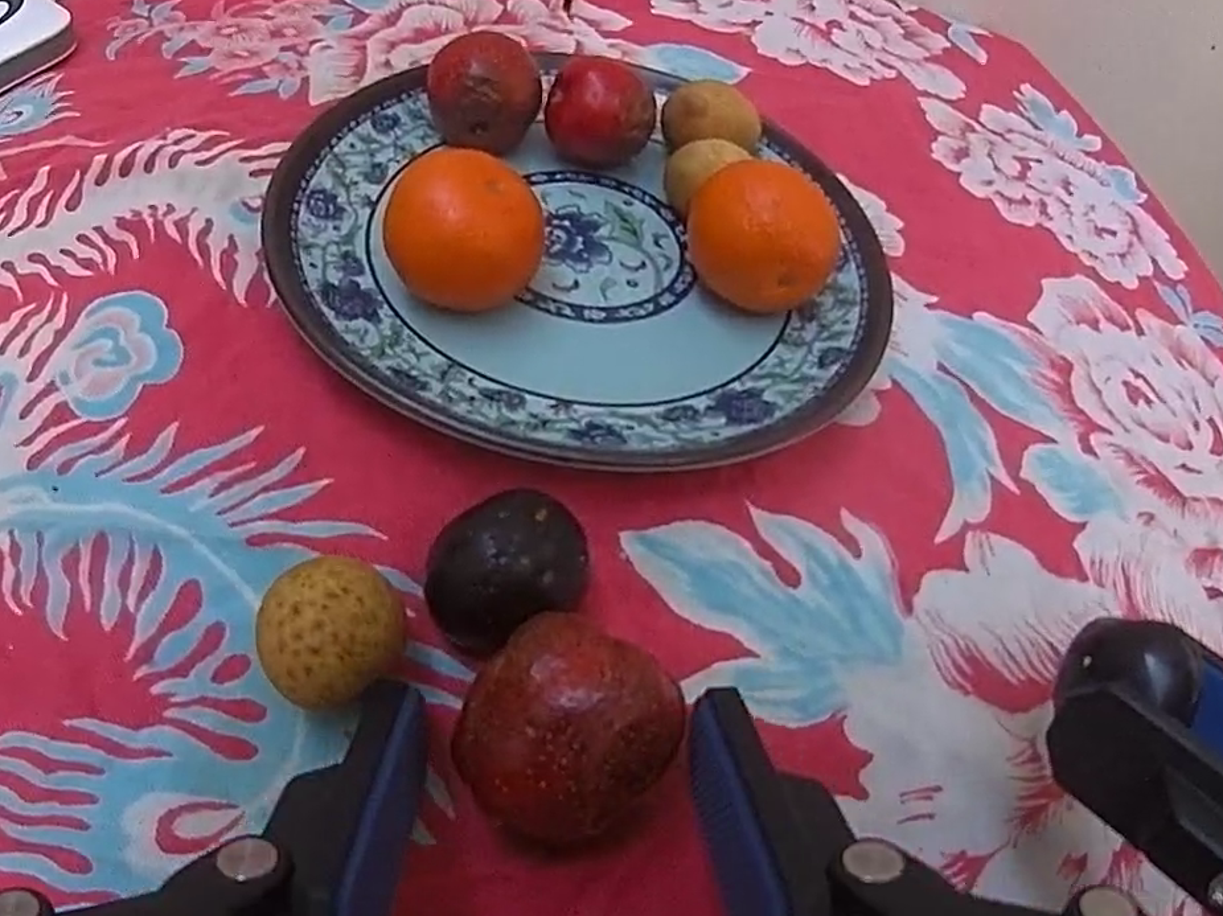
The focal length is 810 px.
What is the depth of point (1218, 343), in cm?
22.6
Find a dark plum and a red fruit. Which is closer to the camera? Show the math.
Dark plum: at (507, 570), depth: about 12.3 cm
Red fruit: at (566, 742), depth: about 10.2 cm
Depths: 10.2 < 12.3
Closer to the camera: red fruit
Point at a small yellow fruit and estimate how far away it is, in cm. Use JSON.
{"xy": [331, 629], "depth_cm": 11.3}
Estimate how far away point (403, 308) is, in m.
0.168
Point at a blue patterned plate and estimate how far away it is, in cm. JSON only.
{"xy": [626, 402], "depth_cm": 16.3}
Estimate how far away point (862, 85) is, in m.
0.268
